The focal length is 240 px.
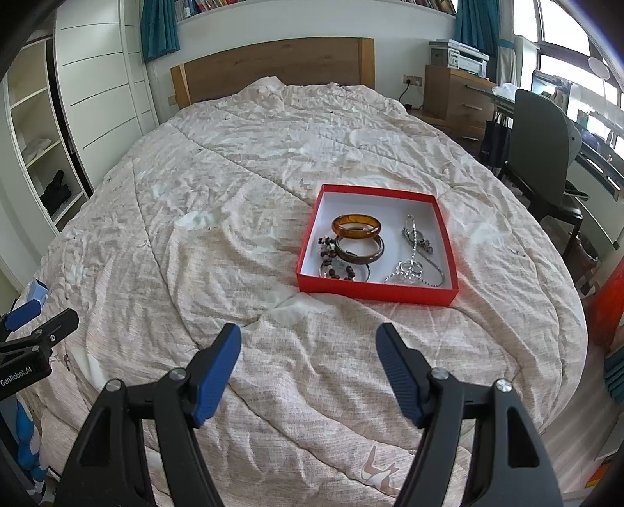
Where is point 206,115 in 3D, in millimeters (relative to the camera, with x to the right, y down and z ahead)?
(-579, -836, 1081)

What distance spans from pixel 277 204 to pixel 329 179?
13.1cm

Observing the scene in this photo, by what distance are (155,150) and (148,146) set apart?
0.516 ft

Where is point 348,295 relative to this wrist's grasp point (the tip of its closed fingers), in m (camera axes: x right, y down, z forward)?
(0.047, 0.003, 0.156)

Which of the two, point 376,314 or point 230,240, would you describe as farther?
point 230,240

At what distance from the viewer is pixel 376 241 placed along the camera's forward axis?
1.156ft

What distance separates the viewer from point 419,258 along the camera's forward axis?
1.082 feet

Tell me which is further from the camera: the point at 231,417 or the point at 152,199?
the point at 152,199

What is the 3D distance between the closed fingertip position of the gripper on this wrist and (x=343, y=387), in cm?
12.5

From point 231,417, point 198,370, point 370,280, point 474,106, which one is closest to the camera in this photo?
point 198,370

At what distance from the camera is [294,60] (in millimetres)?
1279

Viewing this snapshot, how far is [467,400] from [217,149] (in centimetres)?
84.8

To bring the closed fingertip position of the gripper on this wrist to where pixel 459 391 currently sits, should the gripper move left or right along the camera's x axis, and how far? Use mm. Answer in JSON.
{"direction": "right", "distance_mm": 48}

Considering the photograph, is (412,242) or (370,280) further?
(412,242)

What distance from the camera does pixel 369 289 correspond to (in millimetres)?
273

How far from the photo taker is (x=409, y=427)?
0.18m

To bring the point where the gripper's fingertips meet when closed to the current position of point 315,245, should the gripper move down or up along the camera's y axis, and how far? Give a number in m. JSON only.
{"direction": "up", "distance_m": 0.061}

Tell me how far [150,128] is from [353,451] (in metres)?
2.24

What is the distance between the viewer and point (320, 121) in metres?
0.84

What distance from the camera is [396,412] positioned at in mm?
191

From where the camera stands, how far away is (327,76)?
4.518ft

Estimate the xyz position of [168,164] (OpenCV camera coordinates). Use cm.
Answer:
(-47.9, -33.4, 66.5)

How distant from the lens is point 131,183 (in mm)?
648

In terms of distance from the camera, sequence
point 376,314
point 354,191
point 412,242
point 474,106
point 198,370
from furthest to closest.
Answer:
point 474,106, point 354,191, point 412,242, point 376,314, point 198,370

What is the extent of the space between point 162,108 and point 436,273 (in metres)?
2.30

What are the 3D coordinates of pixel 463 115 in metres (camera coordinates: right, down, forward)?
(1.137, -1.082, 1.232)

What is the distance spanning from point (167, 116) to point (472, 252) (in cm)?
230.4
